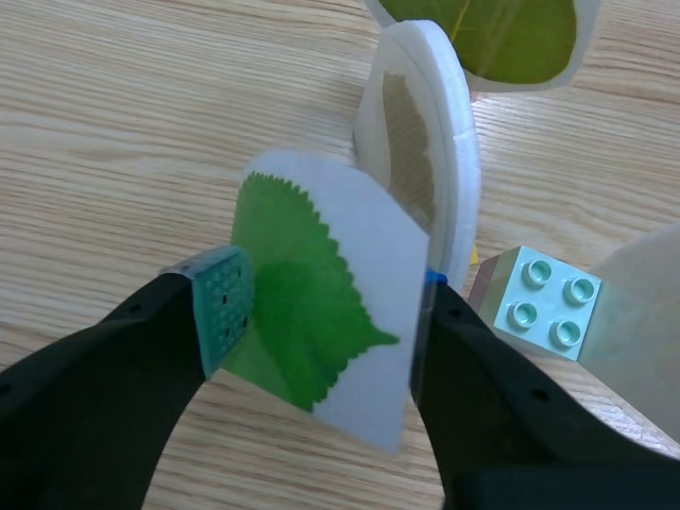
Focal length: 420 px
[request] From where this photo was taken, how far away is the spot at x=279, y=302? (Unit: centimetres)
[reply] About 11 cm.
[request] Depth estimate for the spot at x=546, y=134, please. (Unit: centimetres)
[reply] About 20 cm.
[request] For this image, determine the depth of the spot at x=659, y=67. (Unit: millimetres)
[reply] About 214 mm.
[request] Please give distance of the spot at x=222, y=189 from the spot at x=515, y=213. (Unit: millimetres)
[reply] About 137 mm.
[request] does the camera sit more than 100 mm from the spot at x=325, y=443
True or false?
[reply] True.
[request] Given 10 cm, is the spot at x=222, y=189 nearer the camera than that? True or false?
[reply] False.
